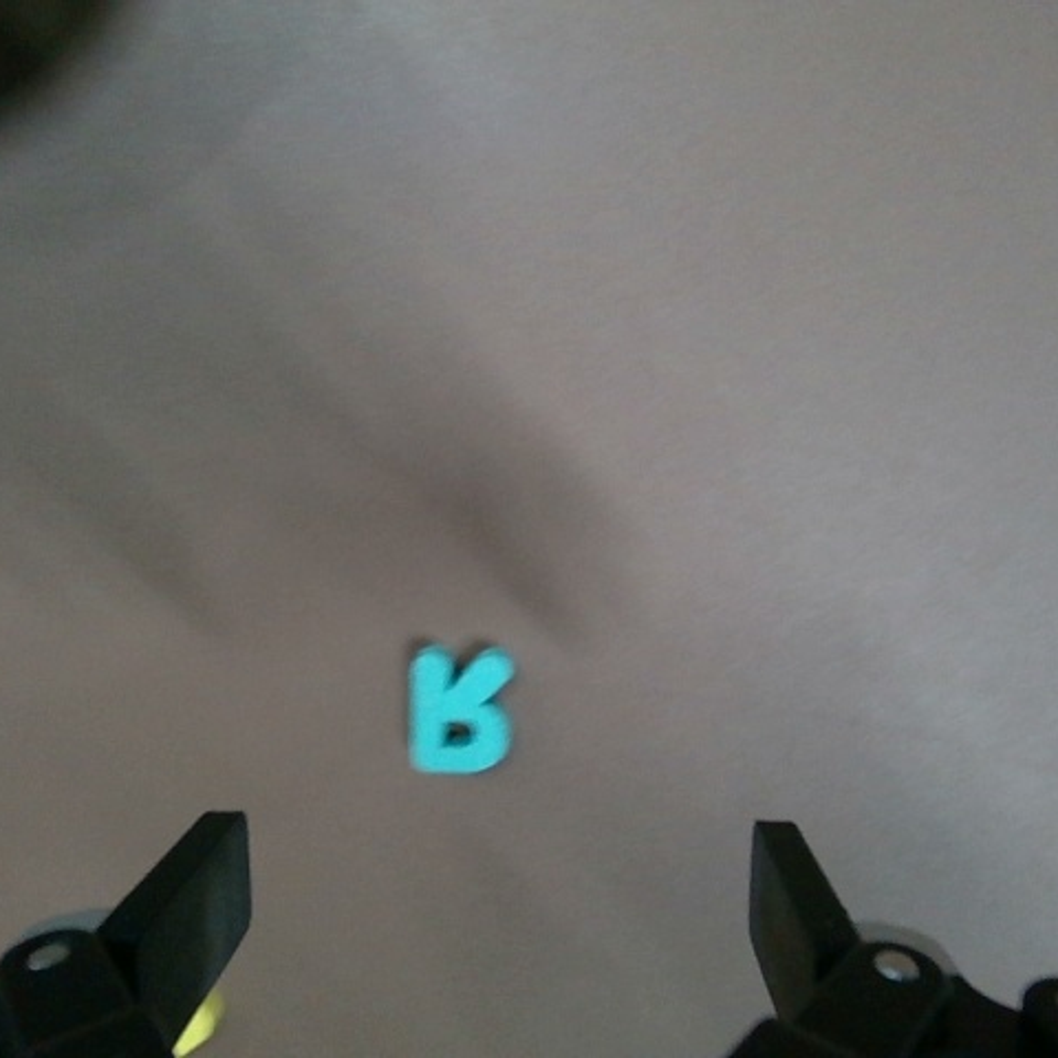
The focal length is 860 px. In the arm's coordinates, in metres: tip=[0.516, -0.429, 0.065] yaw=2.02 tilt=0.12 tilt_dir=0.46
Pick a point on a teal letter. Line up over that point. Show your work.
Teal letter: at (457, 717)
Going straight down, the gripper lands at: (517, 710)
Error right in the image ≈ -0.016 m
Error up in the image ≈ 0.002 m
Image right, in the arm's axes = (cos(yaw), sin(yaw)) = (cos(2.02), sin(2.02)) = (-0.434, 0.901)
Image up, in the arm's axes = (-sin(yaw), cos(yaw)) = (-0.901, -0.434)
Move = error right · image right + error up · image up = -0.016 · (-0.434, 0.901) + 0.002 · (-0.901, -0.434) = (0.005, -0.015) m
New position = tip + move = (0.516, -0.429) + (0.005, -0.015) = (0.521, -0.444) m
Distance to move = √(0.005² + (-0.015)²) = 0.016 m
Already lined up (within 0.02 m)? 0.016 < 0.02, so yes
